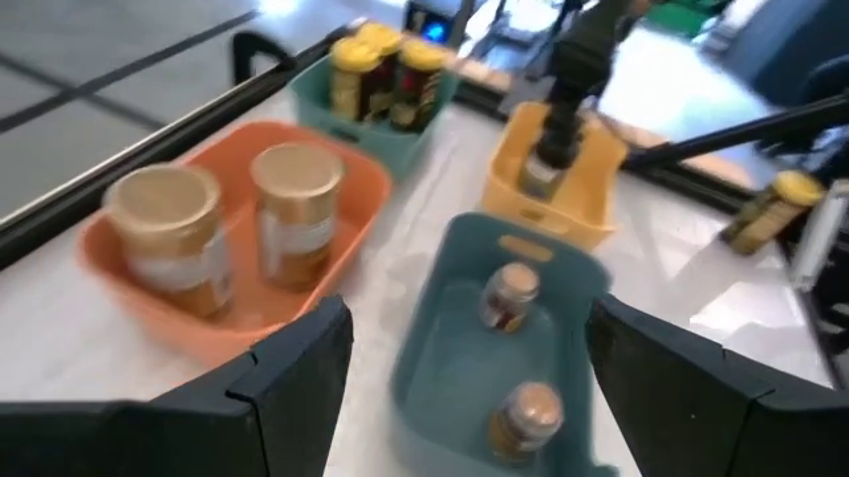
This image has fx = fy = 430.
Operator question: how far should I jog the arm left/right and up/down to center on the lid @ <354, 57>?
Left by 89 mm / up by 85 mm.

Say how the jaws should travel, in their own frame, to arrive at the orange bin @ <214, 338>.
Left by 133 mm / down by 80 mm / forward by 114 mm.

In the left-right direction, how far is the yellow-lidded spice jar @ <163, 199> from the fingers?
Left by 170 mm.

